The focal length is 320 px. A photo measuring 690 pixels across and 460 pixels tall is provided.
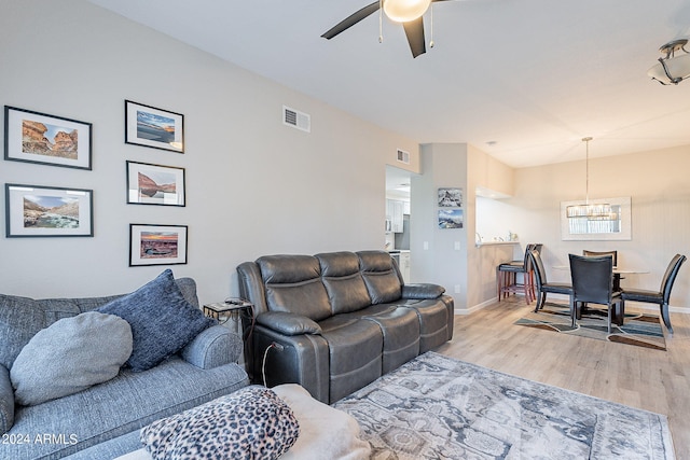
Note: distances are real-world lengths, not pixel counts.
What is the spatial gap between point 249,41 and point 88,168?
1457mm

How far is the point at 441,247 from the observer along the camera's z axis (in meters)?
5.04

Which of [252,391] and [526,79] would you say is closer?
[252,391]

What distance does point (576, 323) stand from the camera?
4395mm

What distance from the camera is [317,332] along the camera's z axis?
7.40ft

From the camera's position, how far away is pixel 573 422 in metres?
2.05

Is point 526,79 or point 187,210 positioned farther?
point 526,79

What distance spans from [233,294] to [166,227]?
791 mm

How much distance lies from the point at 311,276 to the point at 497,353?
6.73ft

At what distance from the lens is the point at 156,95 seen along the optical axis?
2385 mm

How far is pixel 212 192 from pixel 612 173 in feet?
22.2

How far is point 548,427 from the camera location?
6.57ft

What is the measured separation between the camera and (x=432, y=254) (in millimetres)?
5070

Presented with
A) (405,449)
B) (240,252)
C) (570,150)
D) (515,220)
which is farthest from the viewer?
(515,220)

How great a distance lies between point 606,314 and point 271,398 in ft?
18.0

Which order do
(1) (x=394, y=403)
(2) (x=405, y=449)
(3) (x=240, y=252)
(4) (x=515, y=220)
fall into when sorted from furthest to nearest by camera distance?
(4) (x=515, y=220) → (3) (x=240, y=252) → (1) (x=394, y=403) → (2) (x=405, y=449)

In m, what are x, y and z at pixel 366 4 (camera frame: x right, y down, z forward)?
(0.14, -1.46, 2.09)

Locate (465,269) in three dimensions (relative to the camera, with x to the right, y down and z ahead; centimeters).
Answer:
(185, 62, 499)

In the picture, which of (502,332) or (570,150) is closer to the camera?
(502,332)

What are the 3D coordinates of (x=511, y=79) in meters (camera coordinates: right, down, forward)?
(1.56, -1.41, 3.02)

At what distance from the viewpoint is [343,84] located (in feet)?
10.4

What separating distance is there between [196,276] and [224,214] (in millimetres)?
553

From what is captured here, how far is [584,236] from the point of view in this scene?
19.8 feet
